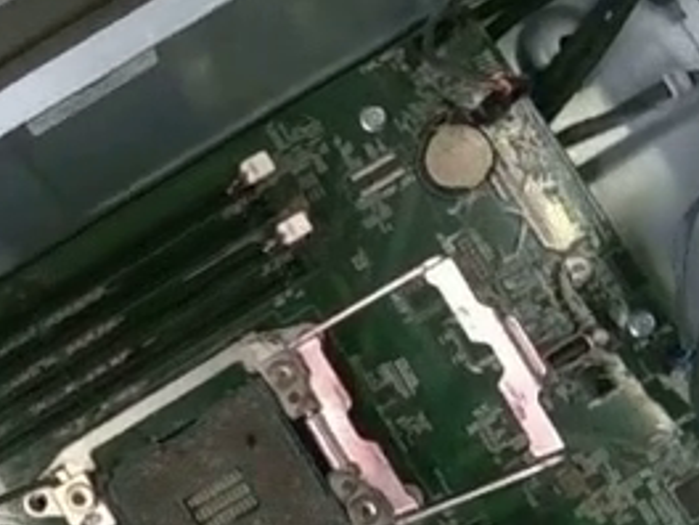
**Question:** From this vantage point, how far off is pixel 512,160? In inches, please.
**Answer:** around 12.9in

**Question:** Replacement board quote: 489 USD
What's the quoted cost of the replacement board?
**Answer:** 489 USD

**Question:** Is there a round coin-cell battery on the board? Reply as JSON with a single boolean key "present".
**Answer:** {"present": true}

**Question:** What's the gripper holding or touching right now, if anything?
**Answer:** No gripper is visible in the frame, so nothing can be seen being held or touched.

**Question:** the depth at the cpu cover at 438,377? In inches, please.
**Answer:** around 12.6in

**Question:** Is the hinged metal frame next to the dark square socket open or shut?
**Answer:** Open, swung back

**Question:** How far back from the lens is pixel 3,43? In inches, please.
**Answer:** around 6.5in

